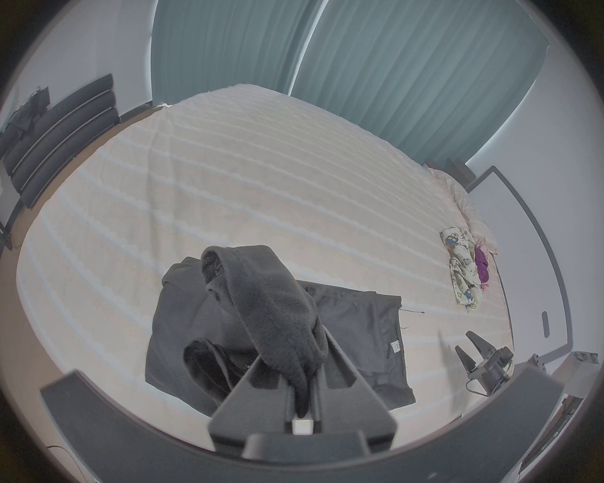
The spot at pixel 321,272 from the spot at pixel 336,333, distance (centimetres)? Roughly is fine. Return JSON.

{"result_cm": 10}

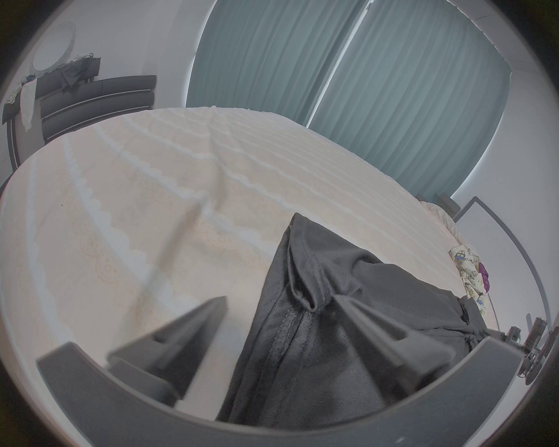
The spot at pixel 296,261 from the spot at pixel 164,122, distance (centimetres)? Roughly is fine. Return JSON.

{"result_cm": 41}

